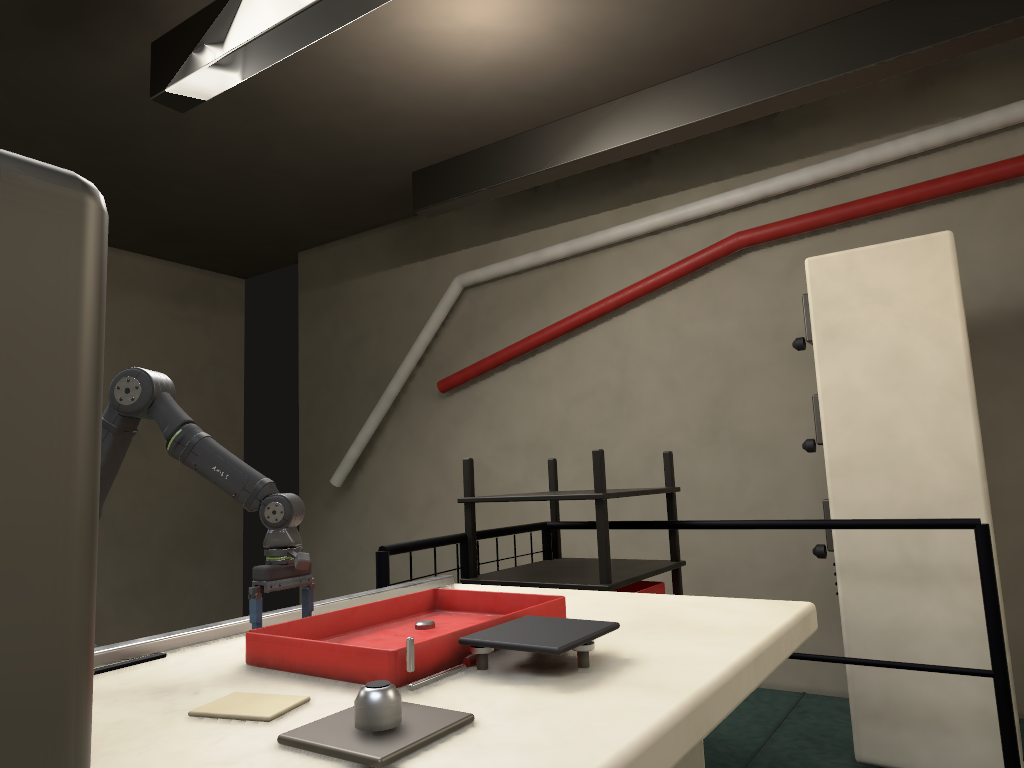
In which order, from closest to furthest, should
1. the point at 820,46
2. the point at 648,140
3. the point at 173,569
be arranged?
the point at 820,46 → the point at 648,140 → the point at 173,569

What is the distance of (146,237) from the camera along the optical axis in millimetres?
5764

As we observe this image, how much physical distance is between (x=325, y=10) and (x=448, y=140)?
71.66 inches

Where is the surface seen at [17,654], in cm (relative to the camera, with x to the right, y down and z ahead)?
(-30.3, 16.6, 44.0)

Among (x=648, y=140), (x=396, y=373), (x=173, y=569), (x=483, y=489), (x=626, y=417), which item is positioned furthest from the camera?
(x=173, y=569)

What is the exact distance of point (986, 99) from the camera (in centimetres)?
351.0

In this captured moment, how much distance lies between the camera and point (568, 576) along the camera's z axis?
2625mm

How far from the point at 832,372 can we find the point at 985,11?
5.079 ft

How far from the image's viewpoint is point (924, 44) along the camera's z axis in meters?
2.977

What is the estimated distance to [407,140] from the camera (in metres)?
4.339

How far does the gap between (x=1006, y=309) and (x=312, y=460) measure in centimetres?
484.3

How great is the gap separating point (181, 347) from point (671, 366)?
4.415m

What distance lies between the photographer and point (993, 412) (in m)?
3.382

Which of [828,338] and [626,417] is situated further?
[626,417]

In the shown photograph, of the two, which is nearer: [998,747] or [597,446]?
[998,747]

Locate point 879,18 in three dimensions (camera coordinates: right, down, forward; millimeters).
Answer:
(1577, -1569, 3083)

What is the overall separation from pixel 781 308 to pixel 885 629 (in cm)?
180.6

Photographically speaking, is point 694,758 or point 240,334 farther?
point 240,334

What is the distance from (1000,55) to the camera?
3.494 metres

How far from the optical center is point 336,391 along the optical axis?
5.868 meters

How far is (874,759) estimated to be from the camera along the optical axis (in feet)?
9.082

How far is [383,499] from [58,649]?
511.5cm

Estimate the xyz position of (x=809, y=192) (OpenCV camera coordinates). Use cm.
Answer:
(163.0, -104.9, 393.5)
